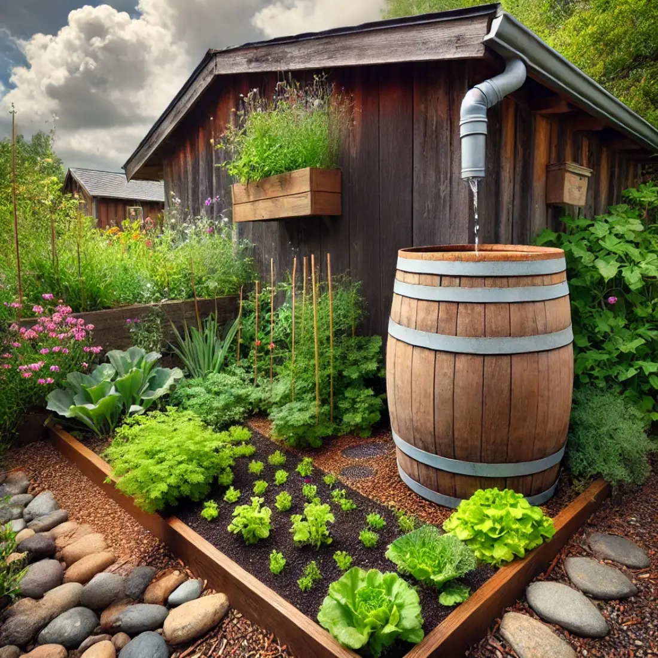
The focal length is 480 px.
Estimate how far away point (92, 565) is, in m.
2.262
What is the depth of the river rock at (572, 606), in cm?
188.5
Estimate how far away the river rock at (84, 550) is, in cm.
240.6
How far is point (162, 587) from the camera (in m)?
2.094
